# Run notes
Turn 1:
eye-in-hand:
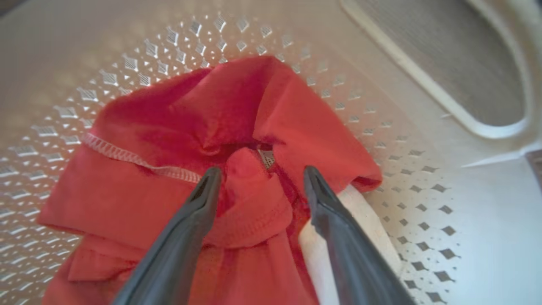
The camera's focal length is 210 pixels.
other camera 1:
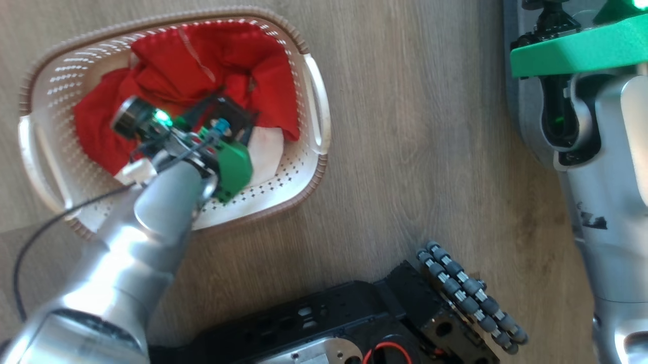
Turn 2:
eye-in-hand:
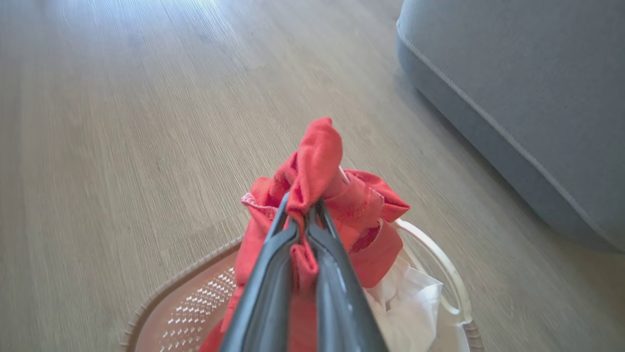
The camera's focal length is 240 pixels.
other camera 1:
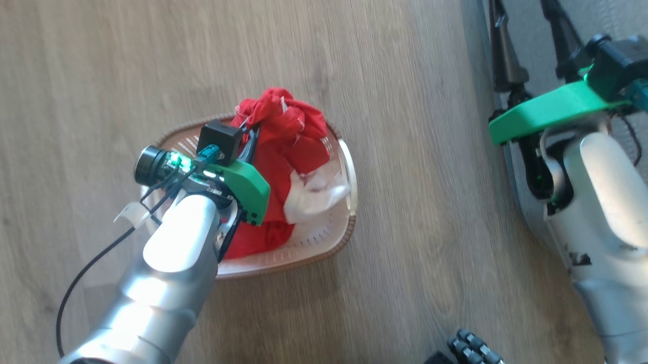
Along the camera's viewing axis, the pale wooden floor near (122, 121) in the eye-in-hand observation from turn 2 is 47.1 centimetres out.
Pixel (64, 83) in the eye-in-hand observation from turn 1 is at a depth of 20.0 centimetres.
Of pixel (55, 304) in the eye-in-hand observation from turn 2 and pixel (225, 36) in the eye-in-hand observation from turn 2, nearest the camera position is pixel (55, 304) in the eye-in-hand observation from turn 2.
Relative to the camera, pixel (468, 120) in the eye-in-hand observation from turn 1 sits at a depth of 27.9 centimetres.
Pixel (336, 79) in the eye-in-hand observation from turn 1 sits 25.0 centimetres from the camera.
